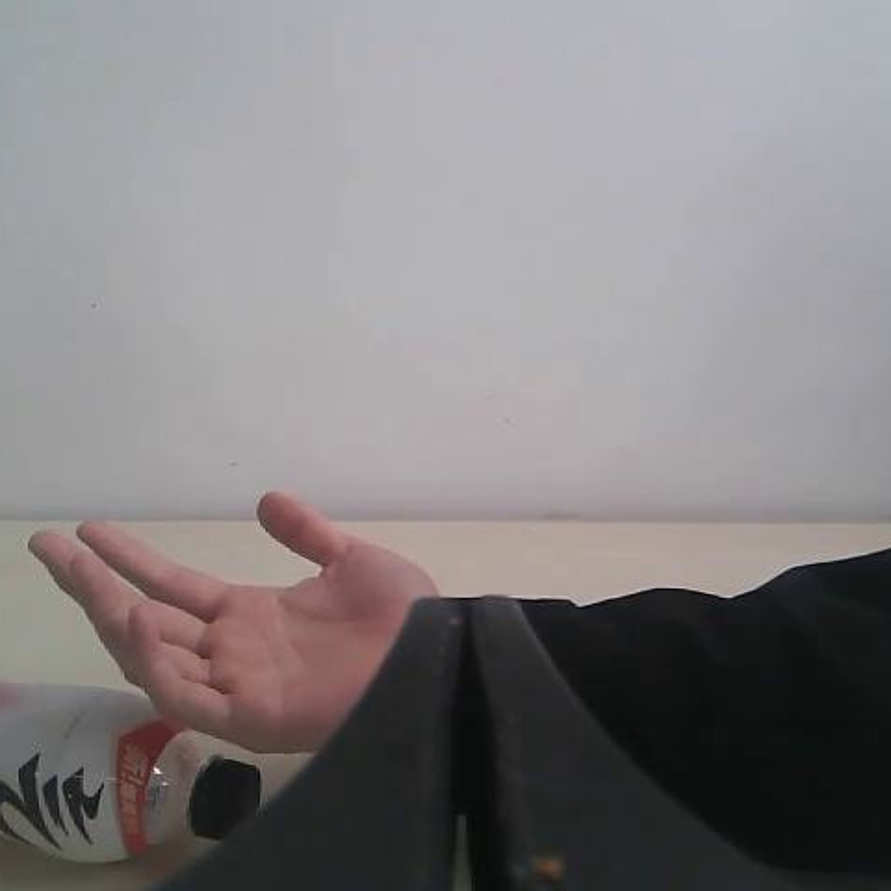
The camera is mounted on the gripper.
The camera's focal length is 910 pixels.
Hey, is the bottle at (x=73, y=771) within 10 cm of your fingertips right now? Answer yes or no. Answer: No.
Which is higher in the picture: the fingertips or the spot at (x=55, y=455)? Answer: The spot at (x=55, y=455).
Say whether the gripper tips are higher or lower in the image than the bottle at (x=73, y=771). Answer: Higher.
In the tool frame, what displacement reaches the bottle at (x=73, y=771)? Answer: Left 15.2 cm, down 18.9 cm and forward 19.3 cm.
